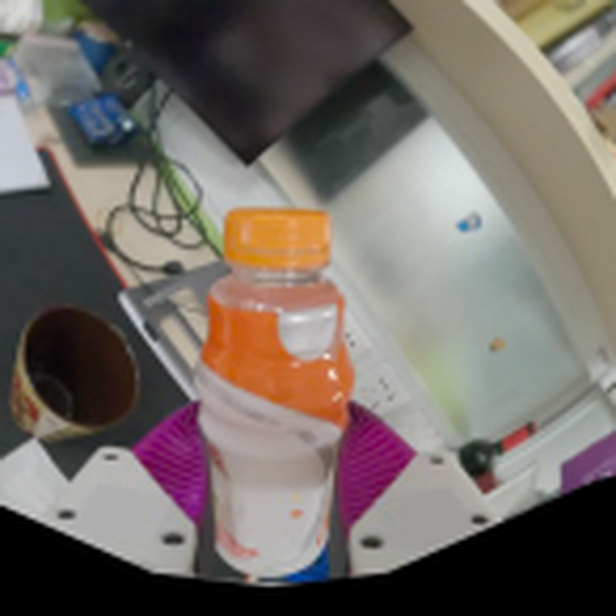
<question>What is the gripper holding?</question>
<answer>a bottle with an orange cap</answer>
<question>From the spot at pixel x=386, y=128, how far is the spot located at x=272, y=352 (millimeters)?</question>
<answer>496 mm</answer>
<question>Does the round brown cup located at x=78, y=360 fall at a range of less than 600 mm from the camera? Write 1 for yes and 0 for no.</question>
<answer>1</answer>
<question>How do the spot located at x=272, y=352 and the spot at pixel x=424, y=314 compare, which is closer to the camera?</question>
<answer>The spot located at x=272, y=352</answer>
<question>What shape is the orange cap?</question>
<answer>round, like a short cylinder</answer>
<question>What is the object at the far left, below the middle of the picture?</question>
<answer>a brown cup</answer>
